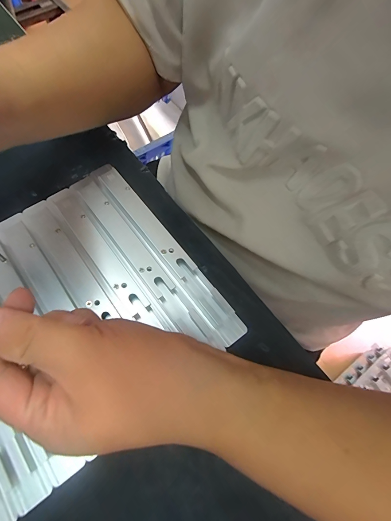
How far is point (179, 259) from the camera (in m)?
0.255
